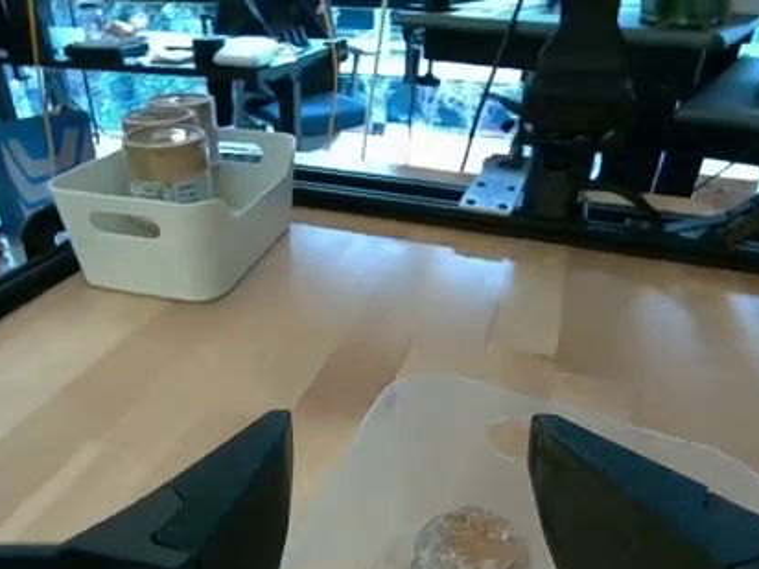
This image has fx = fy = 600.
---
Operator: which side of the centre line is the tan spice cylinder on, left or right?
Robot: left
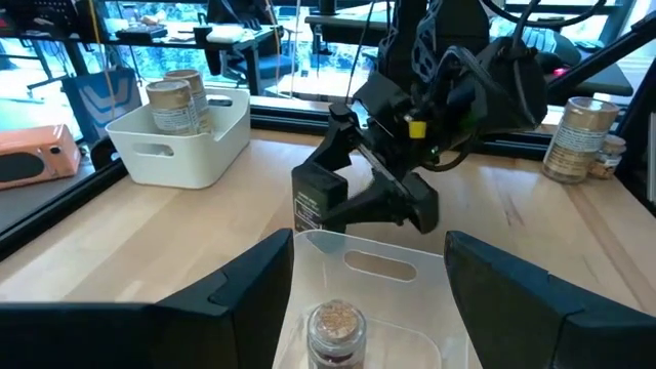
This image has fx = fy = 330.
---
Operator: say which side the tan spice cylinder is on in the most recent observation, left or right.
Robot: right
